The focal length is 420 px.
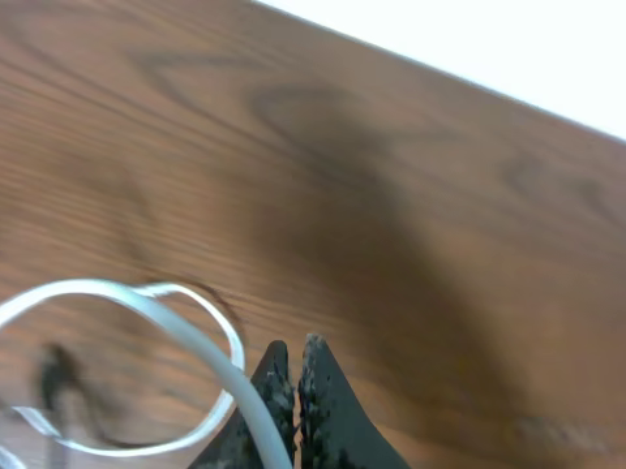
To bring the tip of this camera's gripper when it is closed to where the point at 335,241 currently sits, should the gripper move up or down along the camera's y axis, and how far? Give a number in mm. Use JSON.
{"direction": "up", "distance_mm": 29}

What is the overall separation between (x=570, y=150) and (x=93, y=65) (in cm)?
45.0

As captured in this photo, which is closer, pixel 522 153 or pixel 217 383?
pixel 217 383

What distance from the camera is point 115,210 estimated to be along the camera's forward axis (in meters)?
0.288

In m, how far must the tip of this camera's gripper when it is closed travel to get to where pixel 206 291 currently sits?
0.207

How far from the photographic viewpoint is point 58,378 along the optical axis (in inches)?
9.74

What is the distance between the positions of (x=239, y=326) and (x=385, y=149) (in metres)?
0.197

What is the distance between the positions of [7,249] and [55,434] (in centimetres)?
11.9

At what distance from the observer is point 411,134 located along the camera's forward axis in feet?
1.267

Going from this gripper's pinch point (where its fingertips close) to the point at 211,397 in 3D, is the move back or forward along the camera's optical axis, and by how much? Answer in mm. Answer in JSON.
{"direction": "forward", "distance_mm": 176}

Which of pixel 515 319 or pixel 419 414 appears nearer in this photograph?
pixel 419 414

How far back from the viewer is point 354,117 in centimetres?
37.3

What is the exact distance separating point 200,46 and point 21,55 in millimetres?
134

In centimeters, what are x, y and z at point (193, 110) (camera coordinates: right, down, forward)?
(-9.5, -9.9, 33.0)

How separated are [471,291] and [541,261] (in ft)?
0.272

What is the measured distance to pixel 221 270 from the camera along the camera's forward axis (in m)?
0.298

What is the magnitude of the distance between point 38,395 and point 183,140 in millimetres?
197

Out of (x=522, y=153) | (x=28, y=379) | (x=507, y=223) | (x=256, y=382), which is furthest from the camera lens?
(x=522, y=153)

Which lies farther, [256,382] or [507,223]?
[507,223]

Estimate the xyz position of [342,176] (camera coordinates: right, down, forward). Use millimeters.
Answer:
(24, -48, 352)

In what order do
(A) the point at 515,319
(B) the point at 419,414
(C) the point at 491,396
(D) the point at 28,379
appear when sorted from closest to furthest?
(D) the point at 28,379, (B) the point at 419,414, (C) the point at 491,396, (A) the point at 515,319

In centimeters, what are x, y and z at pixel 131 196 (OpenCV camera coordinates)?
(-13.0, -2.8, 29.4)

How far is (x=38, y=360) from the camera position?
24.7 centimetres

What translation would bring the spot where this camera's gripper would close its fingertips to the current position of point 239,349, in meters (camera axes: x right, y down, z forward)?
(-0.044, 0.044, 0.190)

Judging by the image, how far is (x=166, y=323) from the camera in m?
0.270

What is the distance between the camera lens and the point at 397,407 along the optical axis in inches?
12.06

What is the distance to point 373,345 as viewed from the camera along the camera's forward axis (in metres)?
0.315
